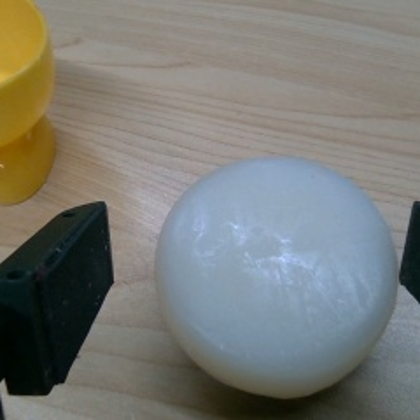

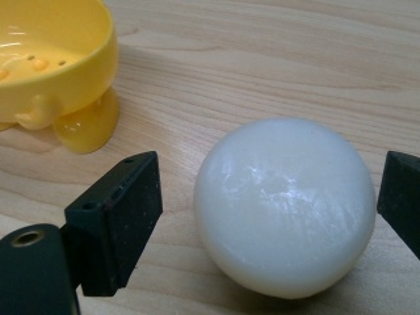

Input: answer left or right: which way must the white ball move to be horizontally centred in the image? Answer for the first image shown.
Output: left
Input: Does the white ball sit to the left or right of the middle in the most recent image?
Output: right
